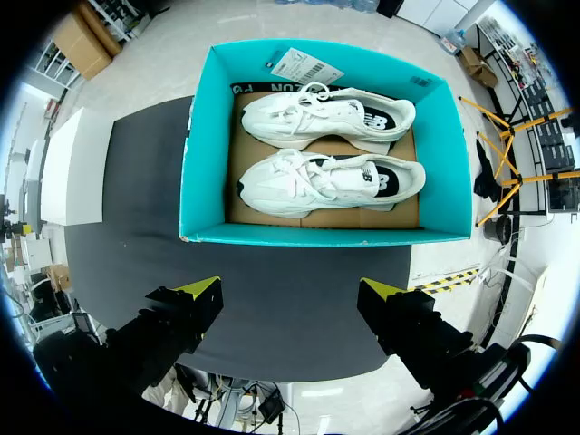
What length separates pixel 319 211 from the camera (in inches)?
13.44

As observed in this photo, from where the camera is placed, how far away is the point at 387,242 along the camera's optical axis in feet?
0.63

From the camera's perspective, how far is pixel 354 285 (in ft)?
1.15

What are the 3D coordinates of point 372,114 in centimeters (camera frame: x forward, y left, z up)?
(29.6, -14.8, 18.2)

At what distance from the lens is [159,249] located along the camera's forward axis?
0.35 metres

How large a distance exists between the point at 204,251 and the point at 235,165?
0.18m

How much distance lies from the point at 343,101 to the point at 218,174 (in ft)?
0.76

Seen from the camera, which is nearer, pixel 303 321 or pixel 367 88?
pixel 367 88

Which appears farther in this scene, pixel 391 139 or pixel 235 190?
pixel 235 190

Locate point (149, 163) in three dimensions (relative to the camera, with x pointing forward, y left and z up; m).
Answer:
(0.345, 0.327, 0.117)

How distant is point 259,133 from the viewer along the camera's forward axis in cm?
29.8

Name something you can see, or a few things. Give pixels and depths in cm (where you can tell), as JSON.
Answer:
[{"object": "paper tag", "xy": [306, 64], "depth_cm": 24.5}, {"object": "teal shoebox", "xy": [326, 238]}]

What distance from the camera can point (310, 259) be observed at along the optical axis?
1.145 ft

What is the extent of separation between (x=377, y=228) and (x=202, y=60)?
1.952 feet

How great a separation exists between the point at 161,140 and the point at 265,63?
0.28 m

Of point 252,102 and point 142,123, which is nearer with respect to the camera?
point 252,102

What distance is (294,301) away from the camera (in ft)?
1.15

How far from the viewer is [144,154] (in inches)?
13.55
